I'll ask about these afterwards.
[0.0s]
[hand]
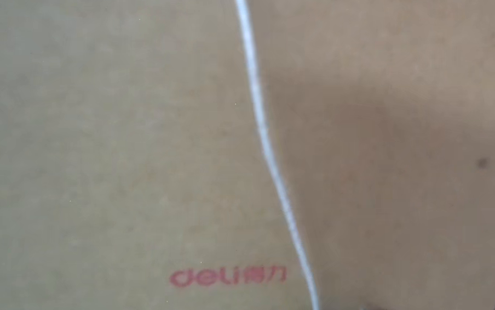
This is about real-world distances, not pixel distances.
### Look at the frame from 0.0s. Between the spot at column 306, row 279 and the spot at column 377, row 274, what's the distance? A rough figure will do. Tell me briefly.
Best guess: 17 mm.

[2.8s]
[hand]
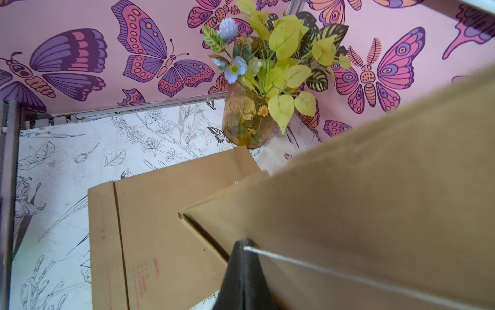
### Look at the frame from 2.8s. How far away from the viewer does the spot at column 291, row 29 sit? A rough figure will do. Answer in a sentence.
It's 312 mm away.

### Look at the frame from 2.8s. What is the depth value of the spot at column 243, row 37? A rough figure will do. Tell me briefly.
Maybe 380 mm.

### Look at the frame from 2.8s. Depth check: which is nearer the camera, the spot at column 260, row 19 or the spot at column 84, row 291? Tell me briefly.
The spot at column 84, row 291.

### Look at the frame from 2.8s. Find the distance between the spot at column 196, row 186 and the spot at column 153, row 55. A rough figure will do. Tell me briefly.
About 340 mm apart.

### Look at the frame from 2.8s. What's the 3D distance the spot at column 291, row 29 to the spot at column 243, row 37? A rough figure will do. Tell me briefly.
Estimated: 113 mm.

